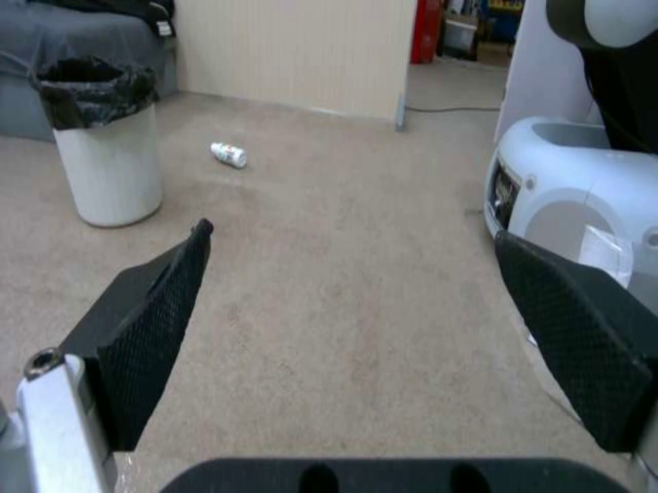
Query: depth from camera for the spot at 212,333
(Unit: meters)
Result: 0.584 m.
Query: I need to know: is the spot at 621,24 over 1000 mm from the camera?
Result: Nope.
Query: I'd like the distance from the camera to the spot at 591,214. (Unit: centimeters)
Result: 61.1 cm.
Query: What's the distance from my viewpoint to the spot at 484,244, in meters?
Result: 0.880 m.
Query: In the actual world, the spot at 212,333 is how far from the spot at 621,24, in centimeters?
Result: 81.2 cm.
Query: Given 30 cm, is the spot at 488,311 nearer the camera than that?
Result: Nope.
